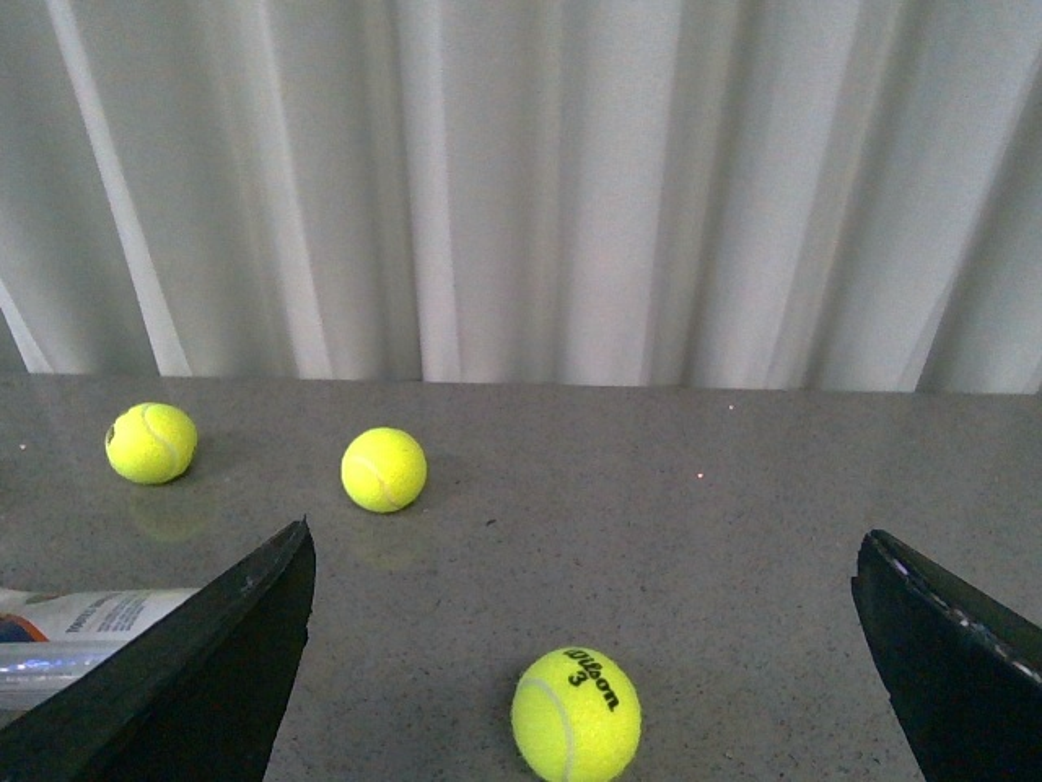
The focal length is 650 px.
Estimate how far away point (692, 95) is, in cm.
57.4
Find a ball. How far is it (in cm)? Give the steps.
Pixel: (577, 707)
Endpoints: (512, 714), (640, 714)
Size in pixels = 640 − 512 = 128 px
True size ≈ 6.4 cm
Depth = focal length × true size ÷ size in pixels = 650 × 6.4 ÷ 128 = 32.5 cm
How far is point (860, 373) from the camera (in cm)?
72.5
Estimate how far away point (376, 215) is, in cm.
64.6
